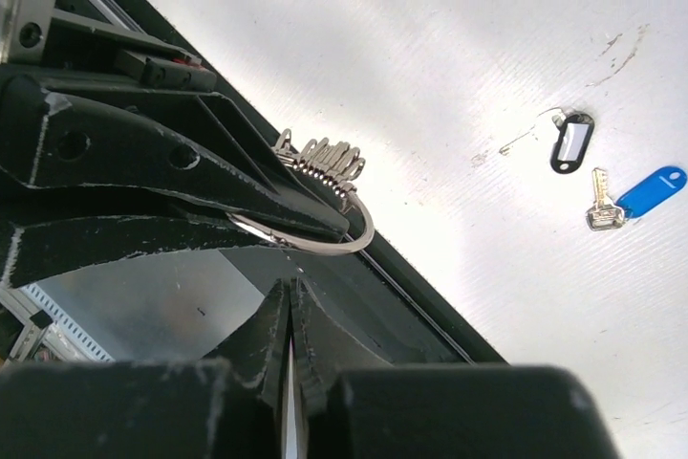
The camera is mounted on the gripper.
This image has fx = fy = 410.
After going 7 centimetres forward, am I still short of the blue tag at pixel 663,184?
Yes
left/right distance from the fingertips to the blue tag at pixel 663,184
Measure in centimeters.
Centering the tool tip on the blue tag at pixel 663,184 calls for a sideways translation of 28.4 centimetres to the right.
